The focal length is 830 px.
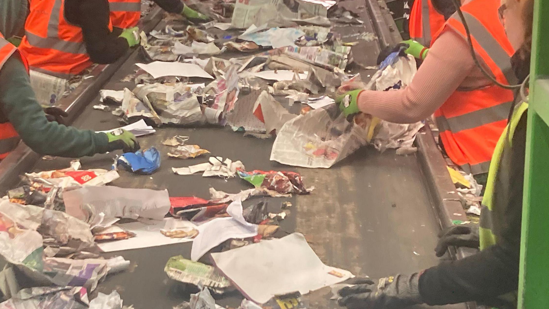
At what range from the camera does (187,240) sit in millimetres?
2270

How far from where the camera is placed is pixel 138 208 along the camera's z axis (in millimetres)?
2373

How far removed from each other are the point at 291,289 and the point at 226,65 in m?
2.02

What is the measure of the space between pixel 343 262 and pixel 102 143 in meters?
1.05

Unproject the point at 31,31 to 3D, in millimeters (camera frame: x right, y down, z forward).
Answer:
(-1187, -599, 4031)

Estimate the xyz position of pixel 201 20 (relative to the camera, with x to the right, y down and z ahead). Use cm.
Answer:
(-45, -83, 518)

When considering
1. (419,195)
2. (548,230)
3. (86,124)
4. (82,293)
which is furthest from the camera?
(86,124)

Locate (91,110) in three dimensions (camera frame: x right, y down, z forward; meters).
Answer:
(-0.76, -0.18, 3.44)

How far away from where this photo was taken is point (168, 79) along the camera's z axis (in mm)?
3729

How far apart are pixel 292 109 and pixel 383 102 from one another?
0.60 metres

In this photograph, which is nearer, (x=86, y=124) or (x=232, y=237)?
(x=232, y=237)

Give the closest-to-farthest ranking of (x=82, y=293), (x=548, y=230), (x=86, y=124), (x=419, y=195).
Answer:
(x=548, y=230) < (x=82, y=293) < (x=419, y=195) < (x=86, y=124)

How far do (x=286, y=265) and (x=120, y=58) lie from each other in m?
2.29

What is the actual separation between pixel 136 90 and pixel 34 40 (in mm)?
837

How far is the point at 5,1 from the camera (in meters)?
2.90

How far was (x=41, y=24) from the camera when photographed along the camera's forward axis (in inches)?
157

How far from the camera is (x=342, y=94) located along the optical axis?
3.10m

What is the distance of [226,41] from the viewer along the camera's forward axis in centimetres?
449

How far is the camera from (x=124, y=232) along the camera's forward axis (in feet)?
7.52

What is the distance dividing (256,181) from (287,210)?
21 cm

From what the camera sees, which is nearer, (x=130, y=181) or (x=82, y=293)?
(x=82, y=293)

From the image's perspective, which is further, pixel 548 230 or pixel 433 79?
pixel 433 79

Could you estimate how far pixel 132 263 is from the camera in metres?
2.14
